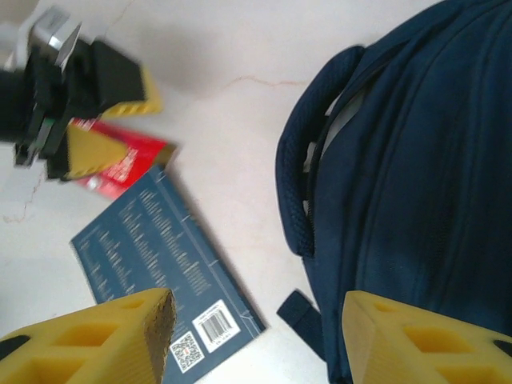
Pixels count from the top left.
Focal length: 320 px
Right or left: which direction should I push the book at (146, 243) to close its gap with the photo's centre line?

Right

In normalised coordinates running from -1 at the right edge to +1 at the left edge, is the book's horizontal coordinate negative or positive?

Positive

